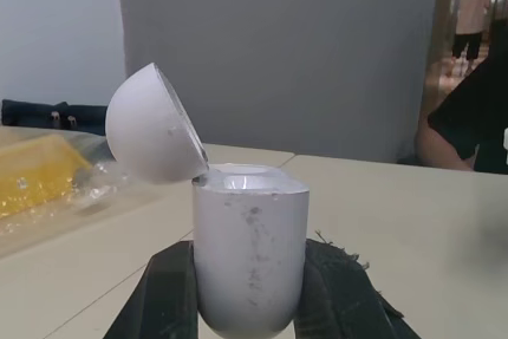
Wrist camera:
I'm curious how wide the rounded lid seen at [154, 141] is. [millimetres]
That'd be about 15 mm.
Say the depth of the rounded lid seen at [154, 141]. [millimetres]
Approximately 79 mm.
